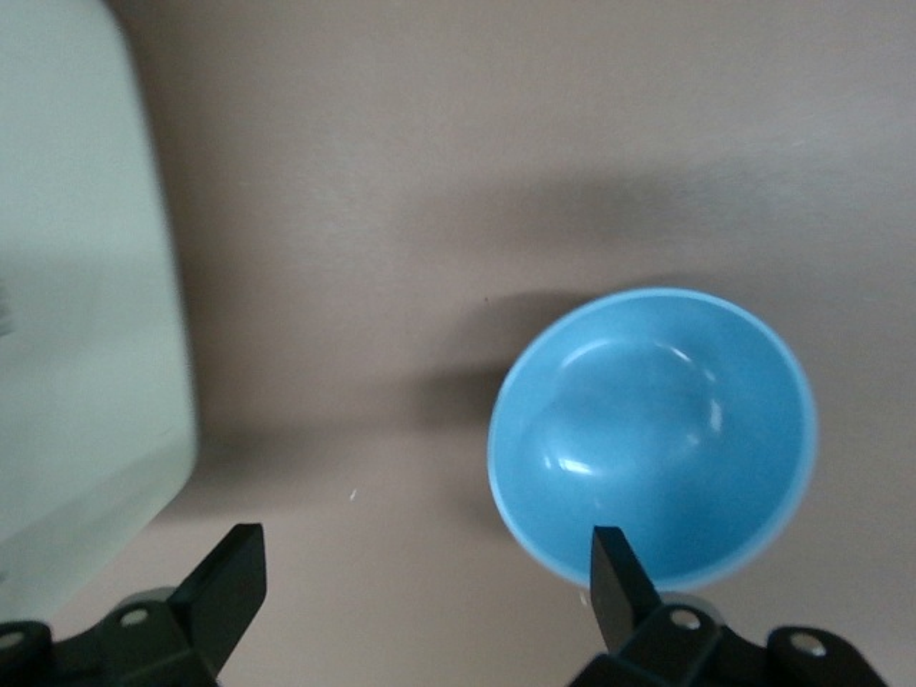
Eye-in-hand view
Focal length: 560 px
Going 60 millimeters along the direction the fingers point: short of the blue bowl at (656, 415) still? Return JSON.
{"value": true}
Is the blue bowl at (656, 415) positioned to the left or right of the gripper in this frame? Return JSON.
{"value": "right"}
